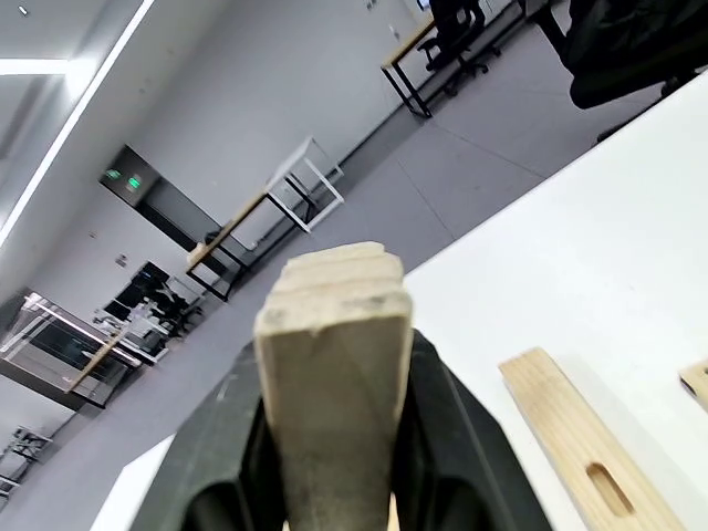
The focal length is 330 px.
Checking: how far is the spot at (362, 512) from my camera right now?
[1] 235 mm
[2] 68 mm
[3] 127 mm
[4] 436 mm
2
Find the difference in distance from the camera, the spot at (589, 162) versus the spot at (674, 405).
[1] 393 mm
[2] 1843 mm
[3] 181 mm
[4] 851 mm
3
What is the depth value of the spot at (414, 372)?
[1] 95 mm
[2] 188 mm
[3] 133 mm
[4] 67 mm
4
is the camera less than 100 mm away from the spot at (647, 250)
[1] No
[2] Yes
1
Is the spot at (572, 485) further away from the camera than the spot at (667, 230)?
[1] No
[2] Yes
1
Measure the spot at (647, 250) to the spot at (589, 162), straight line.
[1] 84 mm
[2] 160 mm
2
